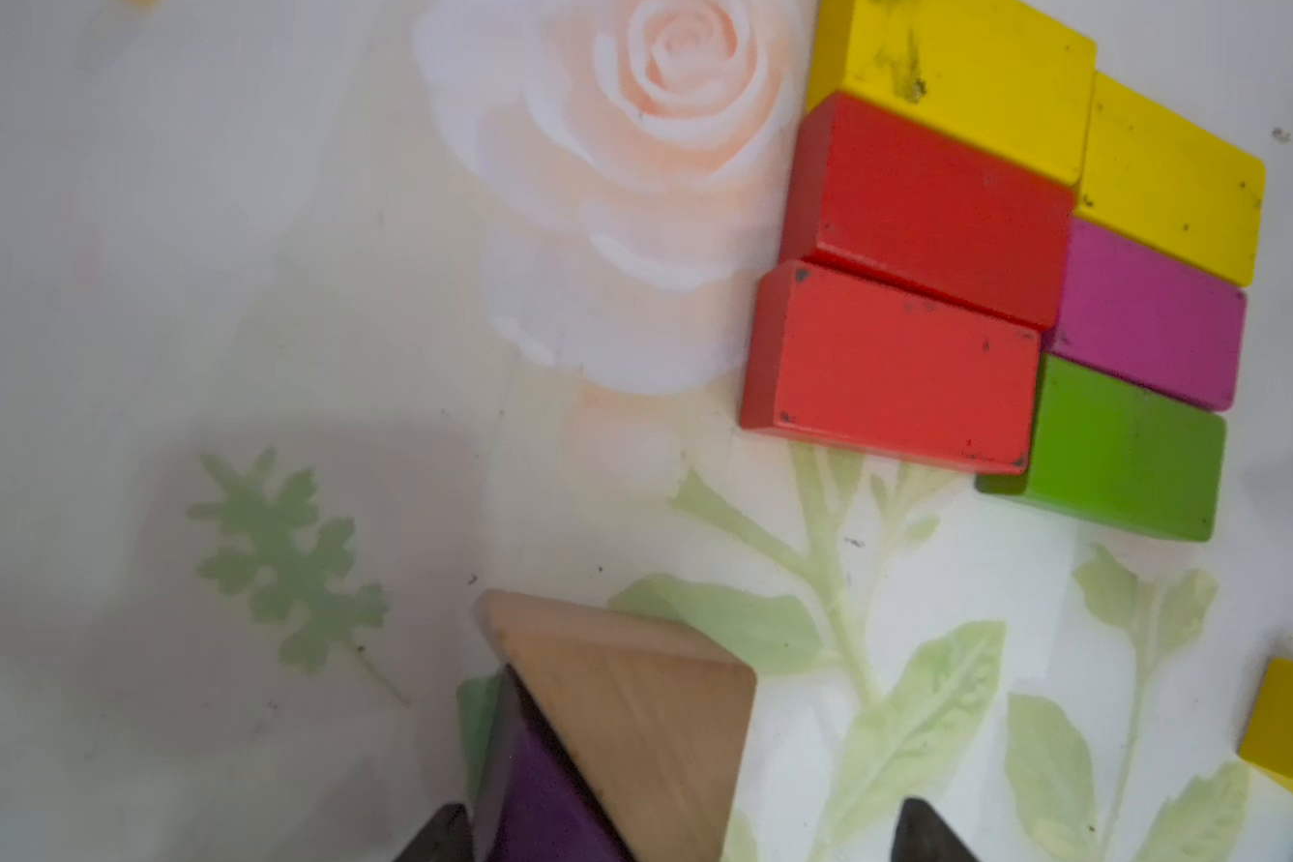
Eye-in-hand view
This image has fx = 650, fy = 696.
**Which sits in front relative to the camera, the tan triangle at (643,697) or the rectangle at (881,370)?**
the tan triangle

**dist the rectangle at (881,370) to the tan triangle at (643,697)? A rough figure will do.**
73 mm

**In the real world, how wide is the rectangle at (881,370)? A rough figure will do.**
30 mm

